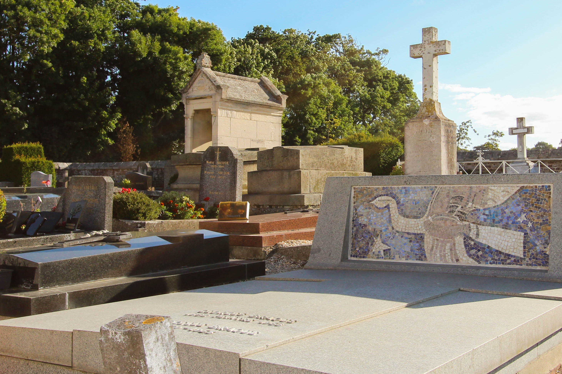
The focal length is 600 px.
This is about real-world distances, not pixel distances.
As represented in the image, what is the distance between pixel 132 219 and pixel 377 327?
707 centimetres

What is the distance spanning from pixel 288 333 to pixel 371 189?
2644mm

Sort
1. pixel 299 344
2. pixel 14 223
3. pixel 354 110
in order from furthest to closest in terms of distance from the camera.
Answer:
1. pixel 354 110
2. pixel 14 223
3. pixel 299 344

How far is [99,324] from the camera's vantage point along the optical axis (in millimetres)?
3451

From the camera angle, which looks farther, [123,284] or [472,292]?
[123,284]

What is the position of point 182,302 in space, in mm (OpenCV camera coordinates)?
(-640, 763, 4162)

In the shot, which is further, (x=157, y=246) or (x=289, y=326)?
(x=157, y=246)

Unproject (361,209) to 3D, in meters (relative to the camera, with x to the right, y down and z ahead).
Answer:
(0.73, 0.21, 5.45)

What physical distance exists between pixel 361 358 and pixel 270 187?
901cm

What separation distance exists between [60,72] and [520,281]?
991 inches

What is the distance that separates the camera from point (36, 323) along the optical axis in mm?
3620

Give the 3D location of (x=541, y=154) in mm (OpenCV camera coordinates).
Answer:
(7229, -903, 16099)

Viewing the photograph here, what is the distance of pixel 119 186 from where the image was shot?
15.6 m

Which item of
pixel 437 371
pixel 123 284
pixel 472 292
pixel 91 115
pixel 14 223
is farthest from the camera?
pixel 91 115

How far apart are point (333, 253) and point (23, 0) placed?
24644 millimetres

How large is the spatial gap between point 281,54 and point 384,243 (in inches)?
1105

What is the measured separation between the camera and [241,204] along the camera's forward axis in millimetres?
9204

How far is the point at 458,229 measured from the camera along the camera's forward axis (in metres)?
4.86

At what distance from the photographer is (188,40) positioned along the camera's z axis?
29343 mm

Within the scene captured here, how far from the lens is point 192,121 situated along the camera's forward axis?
1693 centimetres

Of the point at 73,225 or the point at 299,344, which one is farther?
the point at 73,225

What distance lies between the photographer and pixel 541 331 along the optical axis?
10.9 feet

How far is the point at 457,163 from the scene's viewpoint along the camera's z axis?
43.0ft
